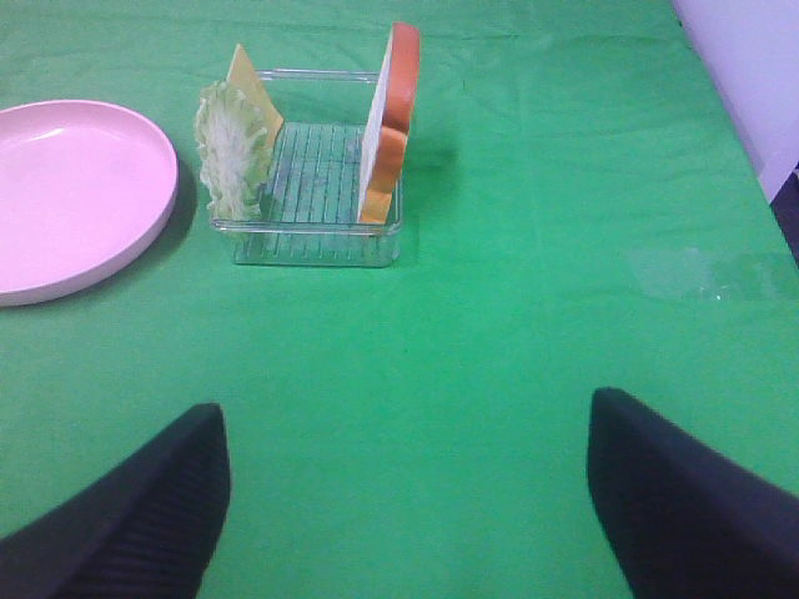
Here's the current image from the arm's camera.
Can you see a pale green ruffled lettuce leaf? Yes.
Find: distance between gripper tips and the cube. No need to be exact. I don't see any cube in this image.
